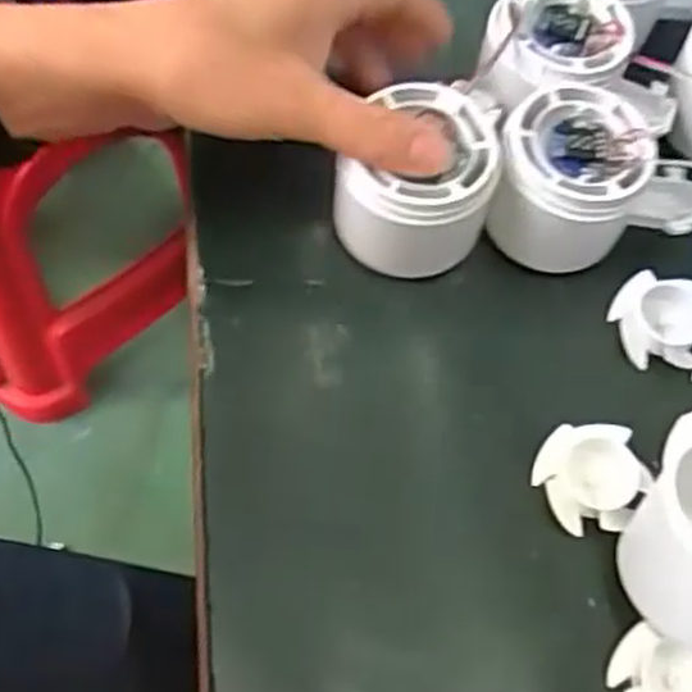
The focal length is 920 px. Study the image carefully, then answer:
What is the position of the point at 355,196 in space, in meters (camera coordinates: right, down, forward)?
(0.004, -0.053, 0.330)

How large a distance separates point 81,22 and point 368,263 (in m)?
0.132

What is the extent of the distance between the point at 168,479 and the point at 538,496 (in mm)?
820

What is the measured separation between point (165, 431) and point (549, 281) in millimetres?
786

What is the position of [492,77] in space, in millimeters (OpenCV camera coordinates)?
(58, -107, 369)

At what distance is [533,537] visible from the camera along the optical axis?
1.083 feet

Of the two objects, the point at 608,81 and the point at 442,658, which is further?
the point at 608,81

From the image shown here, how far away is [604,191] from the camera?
1.103ft

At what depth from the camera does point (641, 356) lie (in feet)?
1.186

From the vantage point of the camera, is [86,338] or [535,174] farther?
[86,338]

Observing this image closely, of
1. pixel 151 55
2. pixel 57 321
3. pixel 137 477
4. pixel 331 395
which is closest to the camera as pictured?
pixel 151 55

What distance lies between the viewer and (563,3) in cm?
37.7

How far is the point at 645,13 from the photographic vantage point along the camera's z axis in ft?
1.314

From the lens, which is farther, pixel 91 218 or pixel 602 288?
pixel 91 218

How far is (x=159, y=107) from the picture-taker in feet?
1.034

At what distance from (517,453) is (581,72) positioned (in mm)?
151

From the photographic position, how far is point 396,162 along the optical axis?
32.3 cm

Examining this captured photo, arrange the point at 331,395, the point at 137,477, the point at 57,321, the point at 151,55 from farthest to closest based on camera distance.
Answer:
the point at 137,477 → the point at 57,321 → the point at 331,395 → the point at 151,55

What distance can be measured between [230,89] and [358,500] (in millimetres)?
151

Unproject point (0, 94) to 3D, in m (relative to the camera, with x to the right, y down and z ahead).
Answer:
(-0.114, -0.083, 0.316)

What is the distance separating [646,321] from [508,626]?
0.433 feet

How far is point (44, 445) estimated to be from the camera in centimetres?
109.5

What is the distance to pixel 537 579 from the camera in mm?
324
